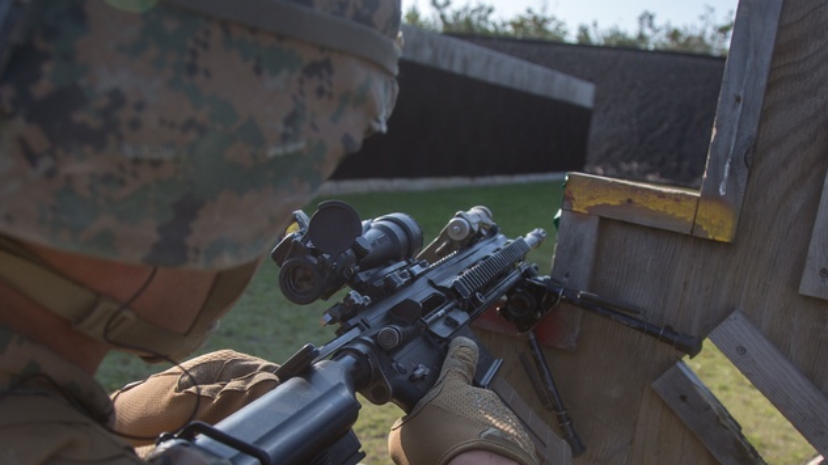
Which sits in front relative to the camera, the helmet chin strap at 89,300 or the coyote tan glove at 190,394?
the helmet chin strap
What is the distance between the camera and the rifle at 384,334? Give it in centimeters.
73.0 centimeters
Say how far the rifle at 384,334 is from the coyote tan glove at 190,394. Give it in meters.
0.152 meters
